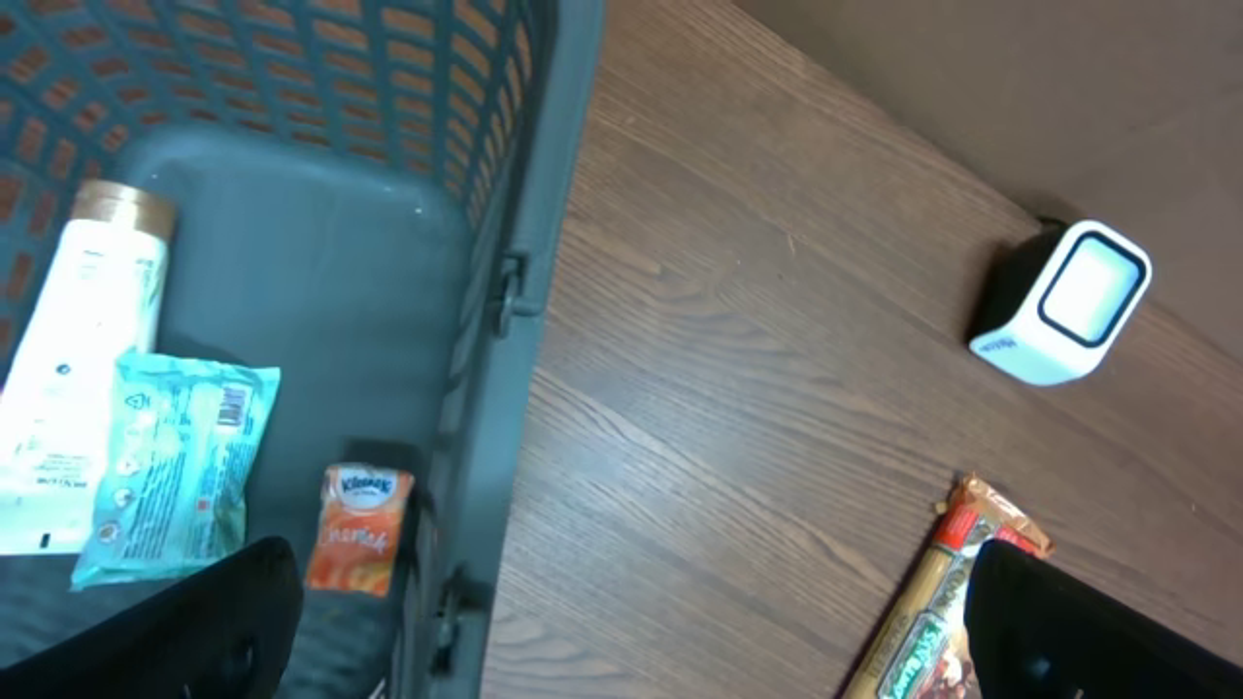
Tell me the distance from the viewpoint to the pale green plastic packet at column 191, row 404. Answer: Roughly 367 mm.
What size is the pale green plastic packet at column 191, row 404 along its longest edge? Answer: Roughly 123 mm.
